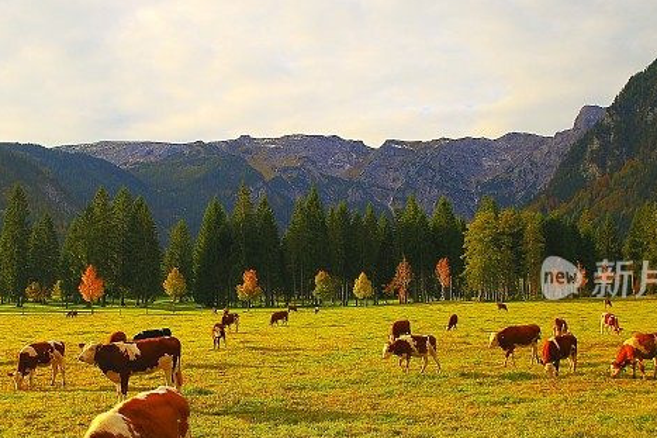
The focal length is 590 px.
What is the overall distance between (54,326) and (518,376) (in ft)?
124

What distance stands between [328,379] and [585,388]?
8.91m

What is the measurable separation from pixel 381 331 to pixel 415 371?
1634cm

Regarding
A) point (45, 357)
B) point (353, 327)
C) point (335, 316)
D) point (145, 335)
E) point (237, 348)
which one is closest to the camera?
point (45, 357)

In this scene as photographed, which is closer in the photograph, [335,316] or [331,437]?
[331,437]

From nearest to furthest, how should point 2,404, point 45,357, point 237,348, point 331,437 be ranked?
point 331,437 → point 2,404 → point 45,357 → point 237,348

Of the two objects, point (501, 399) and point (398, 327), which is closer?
point (501, 399)

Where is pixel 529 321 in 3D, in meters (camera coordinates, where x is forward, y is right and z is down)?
(47.36, 15.78, 8.31)

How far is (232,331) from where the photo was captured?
43009mm

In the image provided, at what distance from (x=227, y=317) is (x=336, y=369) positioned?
19254 millimetres

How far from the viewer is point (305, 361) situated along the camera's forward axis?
26747 millimetres

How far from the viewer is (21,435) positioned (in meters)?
13.3

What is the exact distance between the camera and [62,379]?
21.7m

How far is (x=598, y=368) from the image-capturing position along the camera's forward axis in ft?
80.9

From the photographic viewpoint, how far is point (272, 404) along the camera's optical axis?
1734cm

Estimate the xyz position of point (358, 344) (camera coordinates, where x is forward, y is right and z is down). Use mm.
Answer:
(33212, 1633, 7197)

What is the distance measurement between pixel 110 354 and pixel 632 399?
53.0 ft

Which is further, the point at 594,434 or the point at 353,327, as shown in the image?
the point at 353,327

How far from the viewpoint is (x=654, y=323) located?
45.0 m

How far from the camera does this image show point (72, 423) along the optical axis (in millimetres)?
14652

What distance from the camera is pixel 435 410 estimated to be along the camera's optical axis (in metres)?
16.9

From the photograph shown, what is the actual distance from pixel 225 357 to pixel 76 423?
14150 mm

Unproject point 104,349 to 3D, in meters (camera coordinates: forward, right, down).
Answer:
(17.58, -6.92, 4.07)
